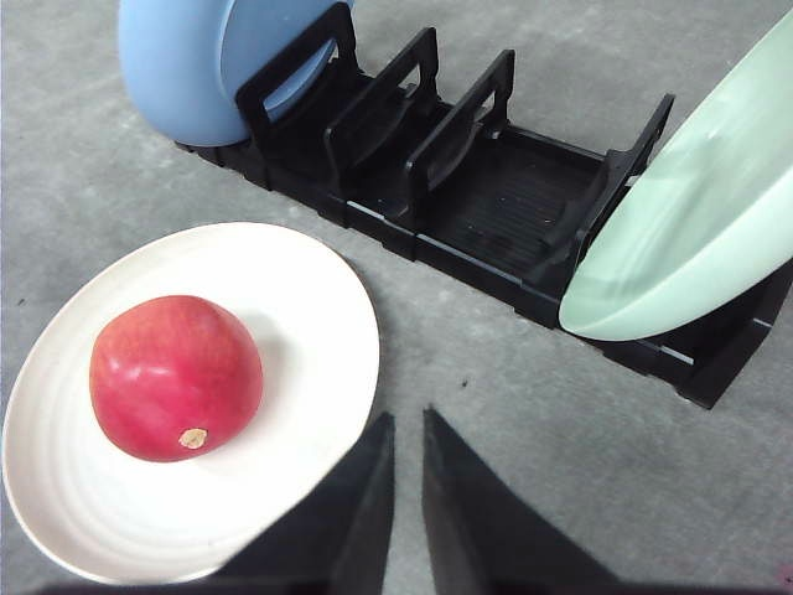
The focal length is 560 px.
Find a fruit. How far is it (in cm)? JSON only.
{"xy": [175, 377], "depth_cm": 24.2}
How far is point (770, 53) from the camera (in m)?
0.275
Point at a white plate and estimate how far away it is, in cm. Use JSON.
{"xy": [117, 517], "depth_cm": 27.9}
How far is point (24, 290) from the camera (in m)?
0.376
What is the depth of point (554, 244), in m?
0.318
